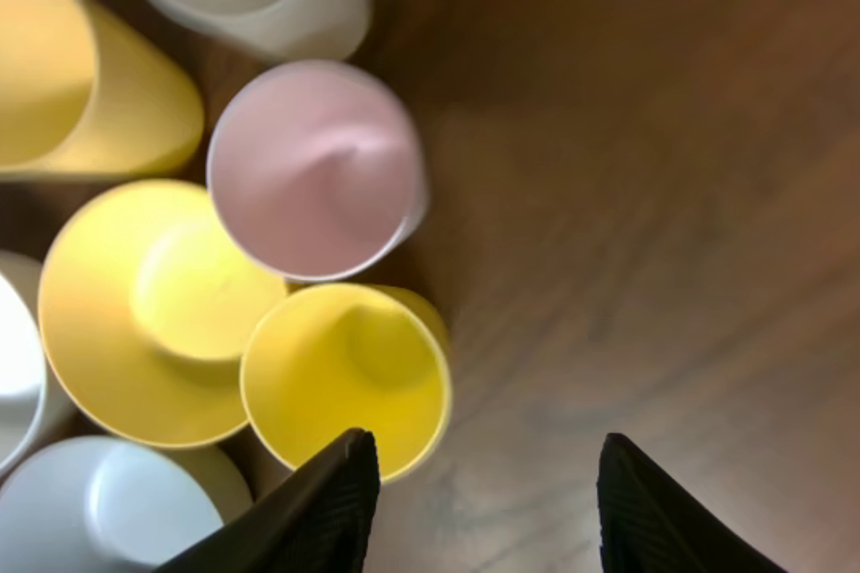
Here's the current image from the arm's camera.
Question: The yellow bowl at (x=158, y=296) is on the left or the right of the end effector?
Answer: left

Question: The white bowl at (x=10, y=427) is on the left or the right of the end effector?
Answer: left

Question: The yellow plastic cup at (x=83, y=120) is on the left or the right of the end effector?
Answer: left

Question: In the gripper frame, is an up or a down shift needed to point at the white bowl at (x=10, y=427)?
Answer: down

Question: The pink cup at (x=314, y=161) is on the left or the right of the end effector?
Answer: left

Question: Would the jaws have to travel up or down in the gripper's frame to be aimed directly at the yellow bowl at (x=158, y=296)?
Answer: down

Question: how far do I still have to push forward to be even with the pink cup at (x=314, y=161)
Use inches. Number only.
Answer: 6.8

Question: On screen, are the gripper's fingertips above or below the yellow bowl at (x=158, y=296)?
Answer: below

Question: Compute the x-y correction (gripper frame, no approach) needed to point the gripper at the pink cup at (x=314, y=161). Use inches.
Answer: left: 3.1 / up: 0.9

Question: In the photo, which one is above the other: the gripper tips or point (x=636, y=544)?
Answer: the gripper tips

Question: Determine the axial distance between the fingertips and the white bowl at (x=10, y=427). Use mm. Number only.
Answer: 149

